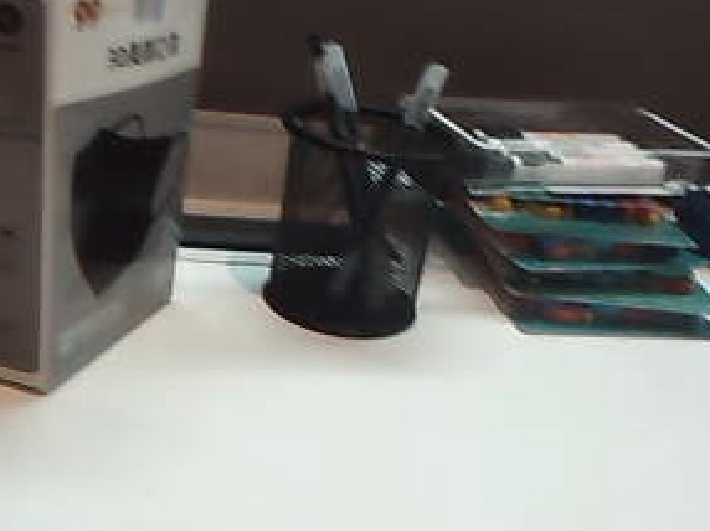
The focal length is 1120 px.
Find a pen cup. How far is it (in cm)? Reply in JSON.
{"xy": [353, 209], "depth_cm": 55.3}
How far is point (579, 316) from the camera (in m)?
0.628
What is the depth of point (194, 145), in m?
0.723
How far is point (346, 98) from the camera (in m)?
0.593
